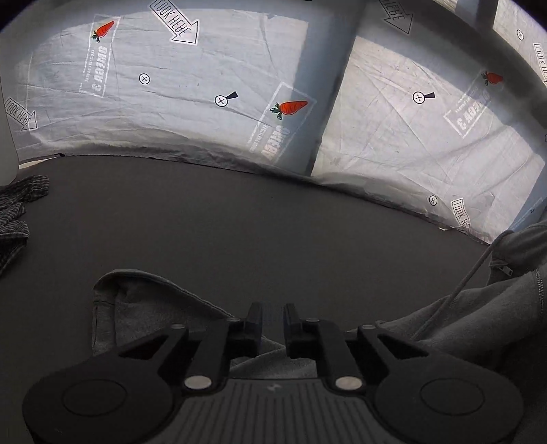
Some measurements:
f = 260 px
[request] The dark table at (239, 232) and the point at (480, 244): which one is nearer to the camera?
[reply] dark table at (239, 232)
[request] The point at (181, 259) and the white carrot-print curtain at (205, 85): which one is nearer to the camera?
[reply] point at (181, 259)
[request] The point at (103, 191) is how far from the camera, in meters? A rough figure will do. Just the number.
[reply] 0.42
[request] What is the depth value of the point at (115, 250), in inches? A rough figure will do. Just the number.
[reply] 13
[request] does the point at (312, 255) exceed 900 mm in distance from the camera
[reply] No.
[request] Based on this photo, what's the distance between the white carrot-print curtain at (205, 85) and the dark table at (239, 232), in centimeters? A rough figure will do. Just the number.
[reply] 32
